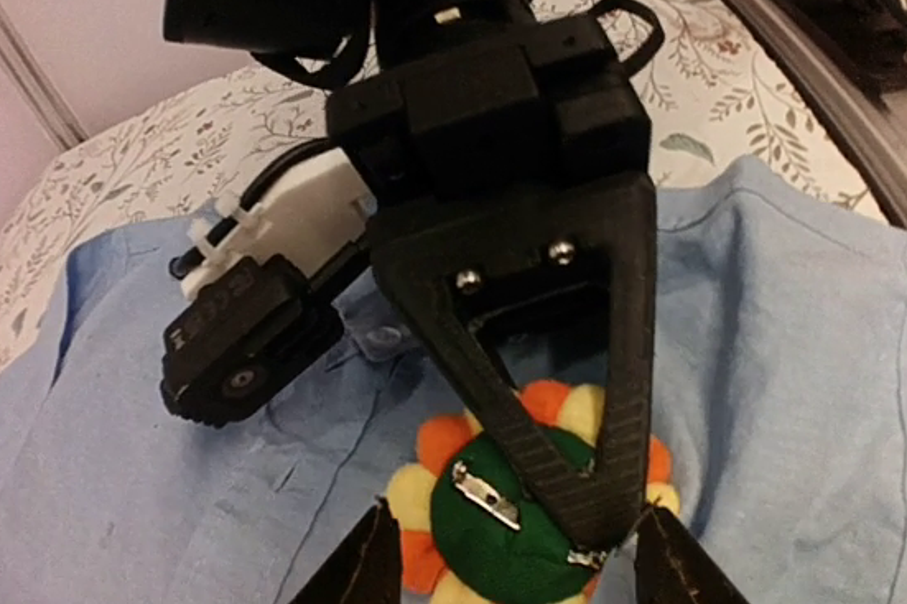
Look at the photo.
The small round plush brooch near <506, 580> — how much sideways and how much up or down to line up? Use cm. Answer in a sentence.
You point straight at the small round plush brooch near <506, 580> after moving 0.2cm left and 1.7cm down.
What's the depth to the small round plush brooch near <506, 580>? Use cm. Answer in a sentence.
The camera is separated from the small round plush brooch near <506, 580> by 10.0cm.
